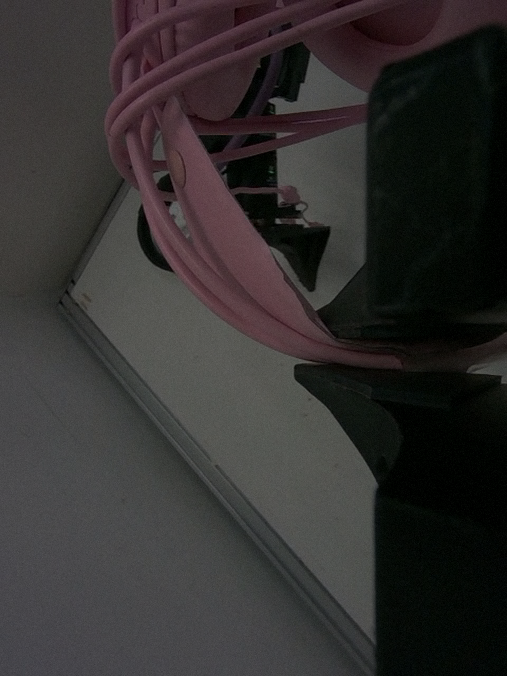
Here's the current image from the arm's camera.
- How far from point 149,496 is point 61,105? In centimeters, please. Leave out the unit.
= 67.1
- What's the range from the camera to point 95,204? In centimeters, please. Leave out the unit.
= 87.2
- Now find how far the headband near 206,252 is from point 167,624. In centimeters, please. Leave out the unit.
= 58.2
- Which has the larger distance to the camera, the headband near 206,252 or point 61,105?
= point 61,105
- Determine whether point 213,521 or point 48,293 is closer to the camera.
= point 213,521
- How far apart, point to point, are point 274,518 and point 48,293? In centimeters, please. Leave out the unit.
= 68.9
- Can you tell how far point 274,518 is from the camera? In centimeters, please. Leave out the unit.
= 67.7
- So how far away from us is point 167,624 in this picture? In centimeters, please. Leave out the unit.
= 53.0
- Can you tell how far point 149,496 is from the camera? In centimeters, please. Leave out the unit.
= 67.6
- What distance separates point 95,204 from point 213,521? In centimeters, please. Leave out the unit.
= 67.8
